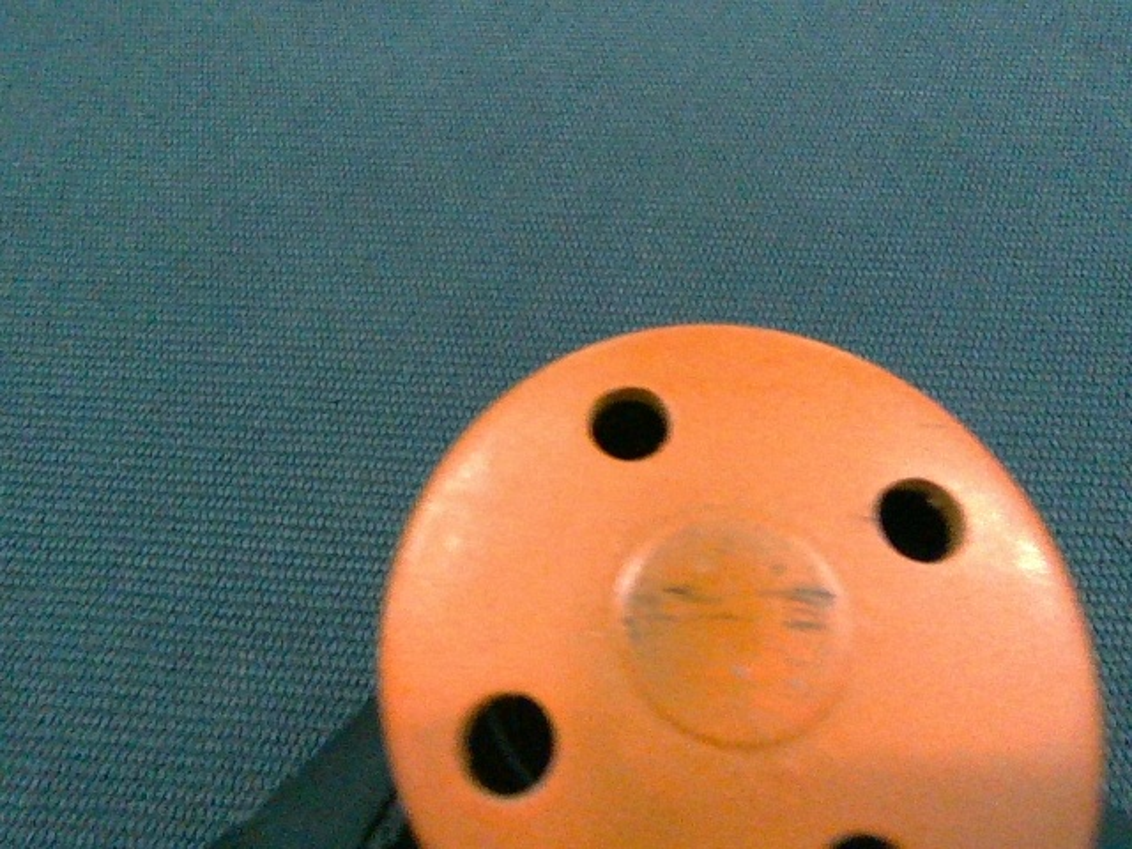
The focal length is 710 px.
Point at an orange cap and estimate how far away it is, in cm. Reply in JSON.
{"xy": [726, 596], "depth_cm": 6.5}
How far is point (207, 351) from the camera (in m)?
0.14
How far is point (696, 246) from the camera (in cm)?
14.9
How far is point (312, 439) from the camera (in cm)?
13.1
